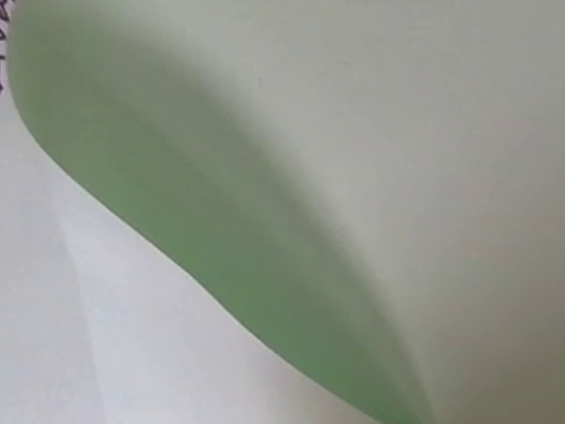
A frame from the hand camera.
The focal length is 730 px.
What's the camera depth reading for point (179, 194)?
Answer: 0.097 m.
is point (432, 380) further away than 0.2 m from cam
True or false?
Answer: False.
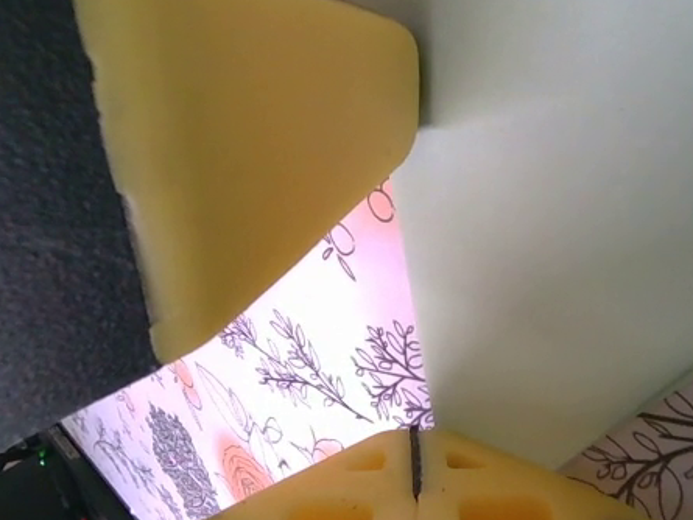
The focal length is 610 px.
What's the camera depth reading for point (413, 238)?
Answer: 0.085 m.
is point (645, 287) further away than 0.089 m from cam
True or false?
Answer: False.
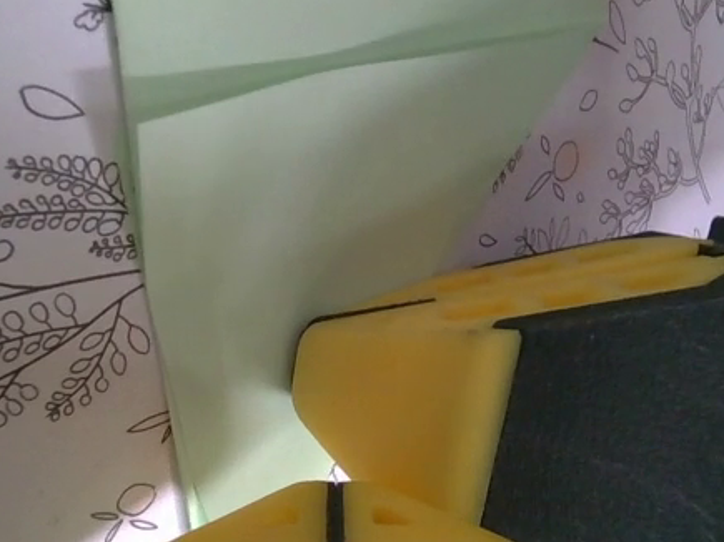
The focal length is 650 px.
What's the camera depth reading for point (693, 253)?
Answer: 0.101 m.
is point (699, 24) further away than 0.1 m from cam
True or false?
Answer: True.
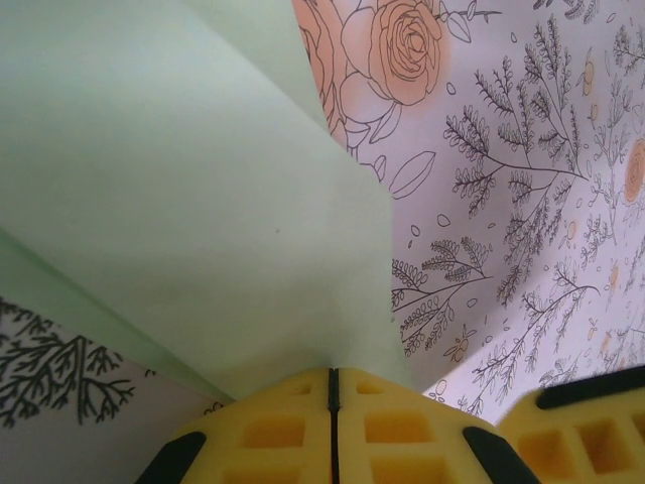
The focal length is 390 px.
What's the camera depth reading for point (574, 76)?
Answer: 0.159 m.
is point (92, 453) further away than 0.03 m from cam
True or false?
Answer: True.
